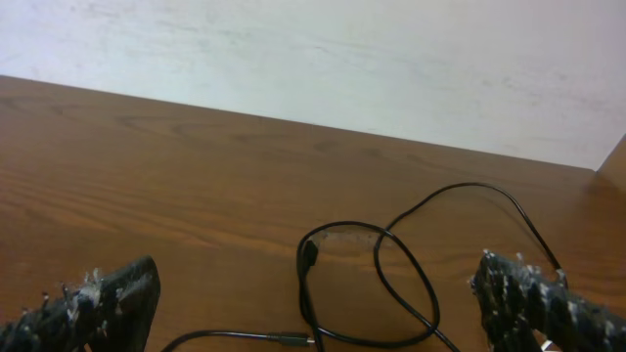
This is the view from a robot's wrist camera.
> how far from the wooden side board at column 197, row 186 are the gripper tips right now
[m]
0.340
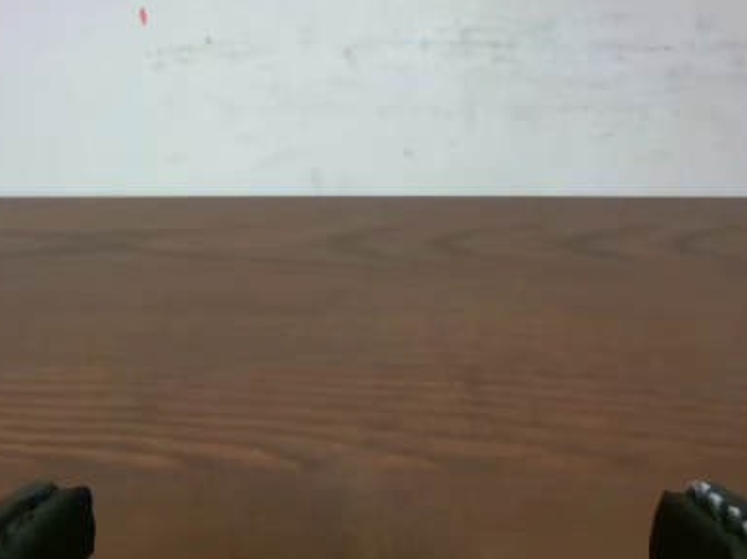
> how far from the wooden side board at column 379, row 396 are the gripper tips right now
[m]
0.273
